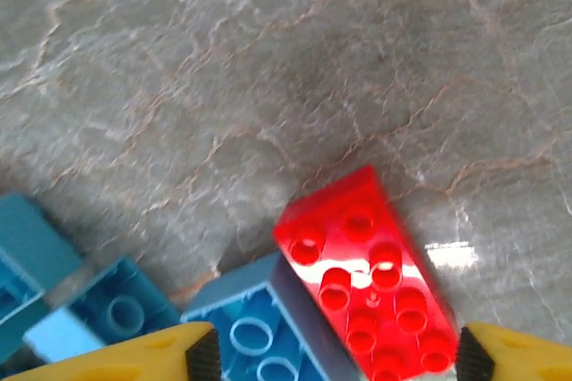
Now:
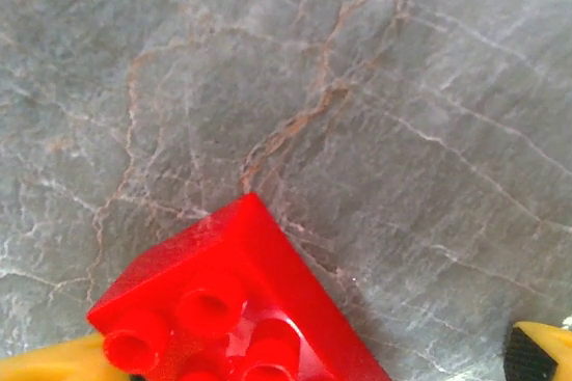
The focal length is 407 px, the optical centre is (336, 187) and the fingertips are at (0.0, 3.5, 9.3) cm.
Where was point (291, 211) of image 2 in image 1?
[469, 205]
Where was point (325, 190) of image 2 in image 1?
[497, 206]
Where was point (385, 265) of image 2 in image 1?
[494, 265]
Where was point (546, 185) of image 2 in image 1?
out of view
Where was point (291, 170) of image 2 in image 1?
[488, 185]
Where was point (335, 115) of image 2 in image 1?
[534, 171]
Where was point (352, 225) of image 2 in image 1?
[494, 233]
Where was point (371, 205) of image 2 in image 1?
[514, 227]
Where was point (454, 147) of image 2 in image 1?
out of view
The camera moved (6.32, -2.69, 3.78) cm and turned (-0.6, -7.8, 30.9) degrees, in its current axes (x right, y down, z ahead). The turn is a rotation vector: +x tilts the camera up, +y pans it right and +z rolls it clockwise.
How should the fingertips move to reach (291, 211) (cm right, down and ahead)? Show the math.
Same point in image 1: (469, 205)
Lens distortion: small
Without the rotation = (469, 205) rotated by (0.6, 7.8, -30.9) degrees = (519, 112)
Shift in x = 519 - 291 = 228 px
Pixels from centre = 519 - 336 = 183 px
Depth = (focal length * move right - pixels from centre * move ahead) / shift = (407 * 6.32 - 183 * 3.78) / 228 = (2572.24 - 691.74) / 228 = 1880.5 / 228 = 8.2 cm
Right of the camera = (x - centre x) * depth / focal length = (291 - 336) * 8.2 / 407 = -0.9 cm
Down from the camera = (y - centre y) * depth / focal length = (211 - 187) * 8.2 / 407 = 0.5 cm
From the fingertips = (right, down, depth) - fingertips = (-0.9, 0.5, 8.2) - (0.0, 3.5, 9.3) = (-0.9, -3.0, -1.1) cm
Would closing now pinch that exact spot? no
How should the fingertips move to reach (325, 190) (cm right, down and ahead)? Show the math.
Same point in image 1: (497, 206)
Lens distortion: small
Without the rotation = (497, 206) rotated by (0.6, 7.8, -30.9) degrees = (547, 97)
Shift in x = 547 - 325 = 222 px
Pixels from centre = 547 - 336 = 211 px
Depth = (focal length * move right - pixels from centre * move ahead) / shift = (407 * 6.32 - 211 * 3.78) / 222 = (2572.24 - 797.58) / 222 = 1774.66 / 222 = 8.0 cm
Right of the camera = (x - centre x) * depth / focal length = (325 - 336) * 8.0 / 407 = -0.2 cm
Down from the camera = (y - centre y) * depth / focal length = (190 - 187) * 8.0 / 407 = 0.1 cm
From the fingertips = (right, down, depth) - fingertips = (-0.2, 0.1, 8.0) - (0.0, 3.5, 9.3) = (-0.2, -3.4, -1.3) cm
Would closing now pinch that exact spot? no
